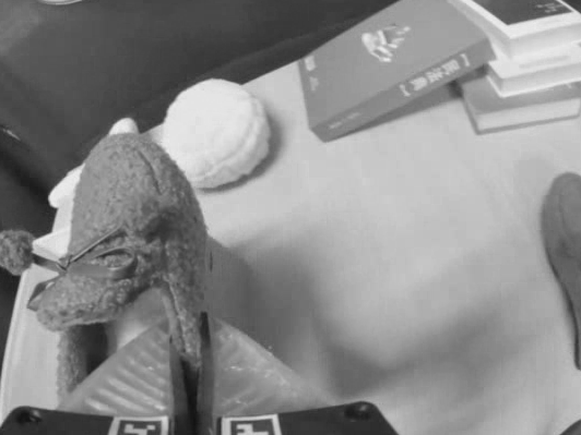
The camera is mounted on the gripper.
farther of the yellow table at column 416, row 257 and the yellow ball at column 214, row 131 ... the yellow ball
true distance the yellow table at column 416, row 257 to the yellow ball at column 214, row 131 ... 29 centimetres
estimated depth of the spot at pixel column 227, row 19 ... 60 centimetres
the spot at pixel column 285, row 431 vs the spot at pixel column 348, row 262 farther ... the spot at pixel column 348, row 262
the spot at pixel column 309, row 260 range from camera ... 41 centimetres
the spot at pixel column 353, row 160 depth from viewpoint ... 45 centimetres
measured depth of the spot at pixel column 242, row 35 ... 64 centimetres
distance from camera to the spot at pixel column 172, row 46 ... 62 centimetres
